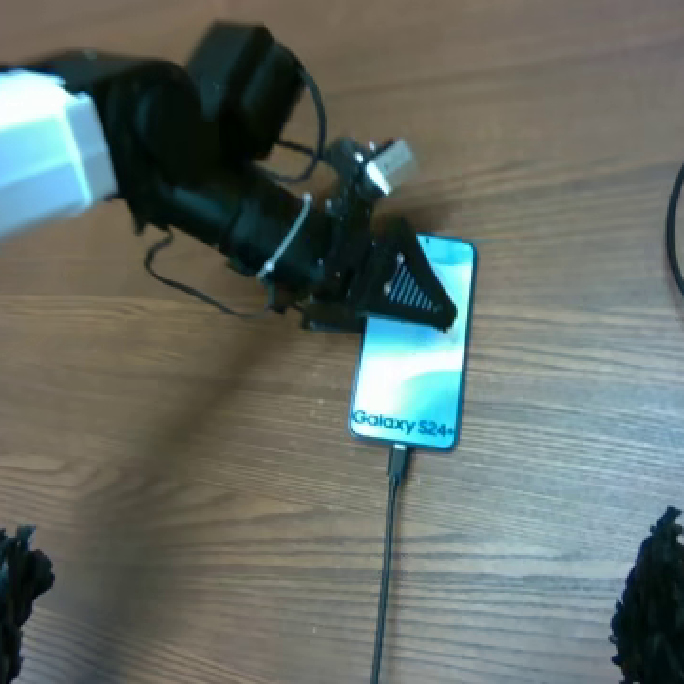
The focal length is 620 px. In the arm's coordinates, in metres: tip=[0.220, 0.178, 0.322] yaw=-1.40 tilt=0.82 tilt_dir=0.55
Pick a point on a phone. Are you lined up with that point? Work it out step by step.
Phone: at (405, 411)
Where the gripper would land if lowered straight down: (530, 552)
Gap right in the picture: about -0.076 m
Gap up in the picture: about 0.094 m
Picture right, in the arm's axes = (cos(yaw), sin(yaw)) = (cos(-1.40), sin(-1.40)) = (0.170, -0.985)
Picture up, in the arm's axes = (-sin(yaw), cos(yaw)) = (0.985, 0.170)
Move = gap right * picture right + gap up * picture up = -0.076 * (0.170, -0.985) + 0.094 * (0.985, 0.170) = (0.080, 0.091) m
New position = tip + move = (0.220, 0.178) + (0.080, 0.091) = (0.300, 0.269) m
Length of the move = sqrt(0.080^2 + 0.091^2) = 0.121 m
Lined up (within 0.02 m)? 0.121 >= 0.02, so no
